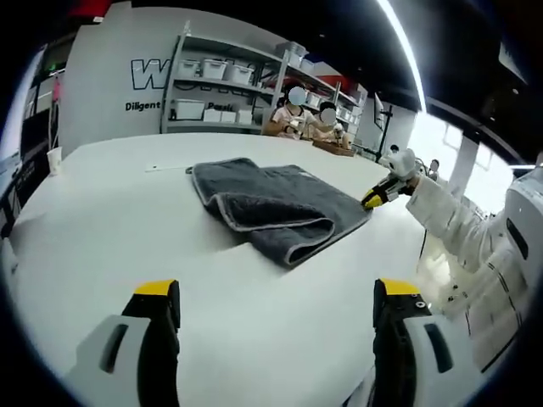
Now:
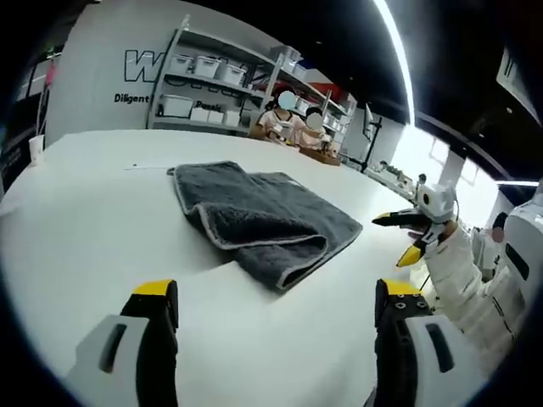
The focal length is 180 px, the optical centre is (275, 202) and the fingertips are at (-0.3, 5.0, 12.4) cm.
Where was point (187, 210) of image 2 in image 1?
[206, 202]
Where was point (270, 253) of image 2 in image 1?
[279, 233]
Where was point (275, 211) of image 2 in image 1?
[284, 198]
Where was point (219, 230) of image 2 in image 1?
[234, 214]
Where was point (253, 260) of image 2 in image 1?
[263, 240]
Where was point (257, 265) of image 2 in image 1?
[266, 244]
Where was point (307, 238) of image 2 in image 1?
[314, 221]
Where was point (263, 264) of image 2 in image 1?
[272, 243]
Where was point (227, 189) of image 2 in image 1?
[242, 182]
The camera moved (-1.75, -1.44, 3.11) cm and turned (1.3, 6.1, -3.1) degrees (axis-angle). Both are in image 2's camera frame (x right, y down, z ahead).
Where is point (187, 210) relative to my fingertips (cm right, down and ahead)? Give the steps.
Same point in image 1: (206, 202)
Lens distortion: small
Corrected for the turn = (206, 202) rotated by (-1.3, -6.1, 3.1) degrees = (183, 202)
Disparity in y = 202 - 210 = -8 px, too small to triangulate
Depth ≈ 26.2 cm
Right of the camera ≈ -14.0 cm
Down from the camera ≈ 1.2 cm
From the fingertips = (right, down, depth) - fingertips = (-14.0, 1.2, 26.2) - (-0.3, 5.0, 12.4) = (-13.7, -3.8, 13.8) cm
Would closing now pinch that exact spot? no
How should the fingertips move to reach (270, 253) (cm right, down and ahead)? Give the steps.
Same point in image 1: (279, 233)
Lens distortion: small
Corrected for the turn = (279, 233) rotated by (-1.3, -6.1, 3.1) degrees = (258, 237)
Disparity in y = 237 - 253 = -16 px
Pixels from centre = 237 - 202 = 35 px
Depth = (focal length × move down - pixels from centre × move ahead) / disparity = (180 × (-1.44) - 35 × 3.11) / (-16) = (-259.2 - 108.85) / (-16) = -368.05 / (-16) = 23.0 cm
Right of the camera = (x - centre x) × depth / focal length = (270 - 275) × 23.0 / 180 = -0.6 cm
Down from the camera = (y - centre y) × depth / focal length = (253 - 202) × 23.0 / 180 = 6.5 cm
From the fingertips = (right, down, depth) - fingertips = (-0.6, 6.5, 23.0) - (-0.3, 5.0, 12.4) = (-0.3, 1.5, 10.6) cm
Would closing now pinch that exact spot? no
